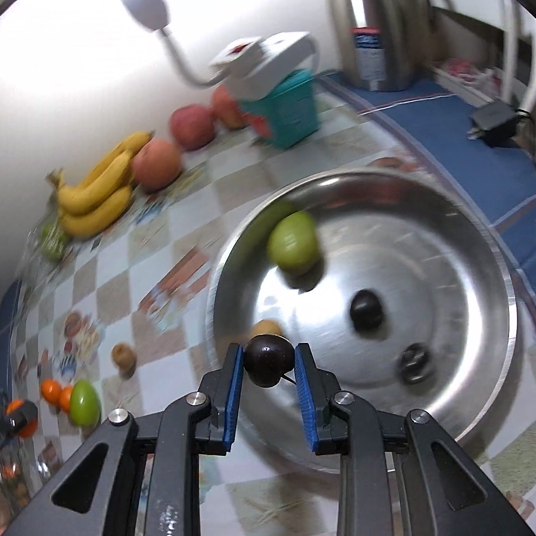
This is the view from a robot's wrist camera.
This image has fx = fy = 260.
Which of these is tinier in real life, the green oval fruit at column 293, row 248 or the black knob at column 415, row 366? The black knob
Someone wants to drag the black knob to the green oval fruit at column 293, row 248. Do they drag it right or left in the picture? Left
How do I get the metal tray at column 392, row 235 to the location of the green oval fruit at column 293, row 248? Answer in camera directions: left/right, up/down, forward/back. Left: 86 mm; down: 15 mm; back: 10 mm
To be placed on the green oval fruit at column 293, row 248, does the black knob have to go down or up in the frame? Up
